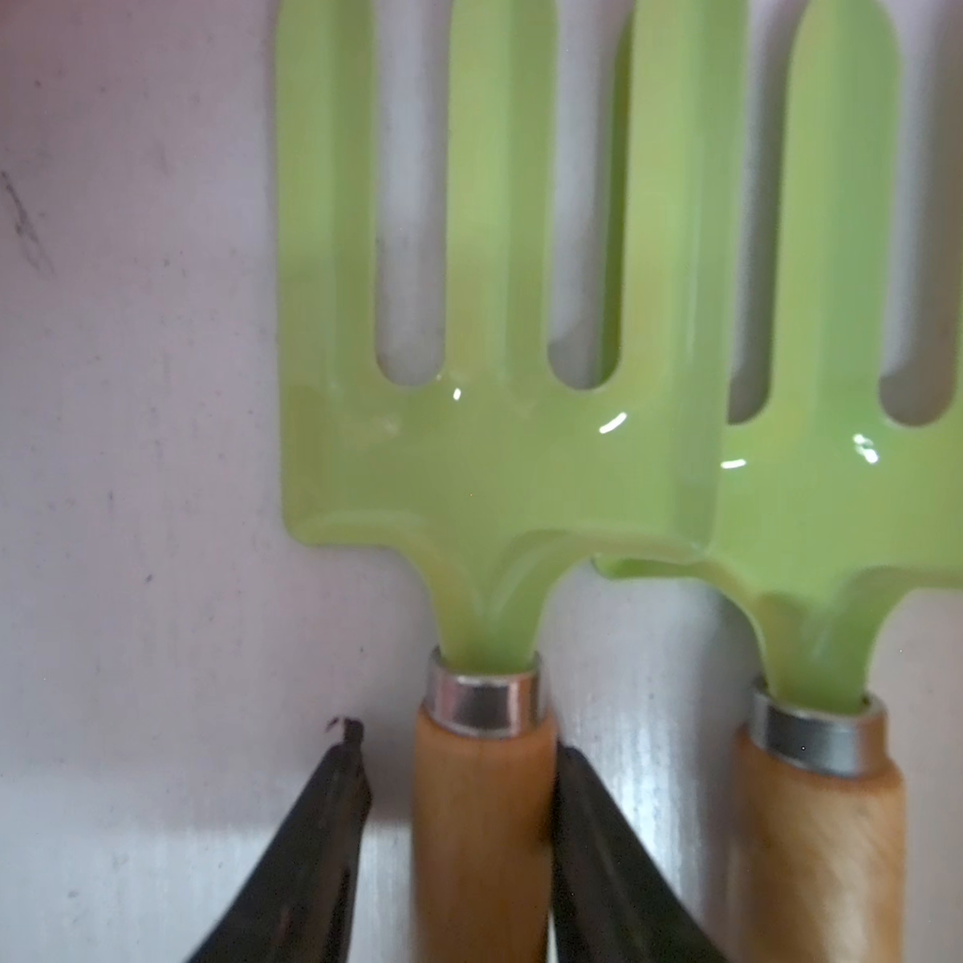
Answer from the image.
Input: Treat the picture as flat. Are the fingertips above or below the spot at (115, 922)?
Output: above
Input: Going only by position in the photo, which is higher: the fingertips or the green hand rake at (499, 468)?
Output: the green hand rake at (499, 468)
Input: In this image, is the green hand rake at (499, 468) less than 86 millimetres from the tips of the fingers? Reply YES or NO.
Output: YES
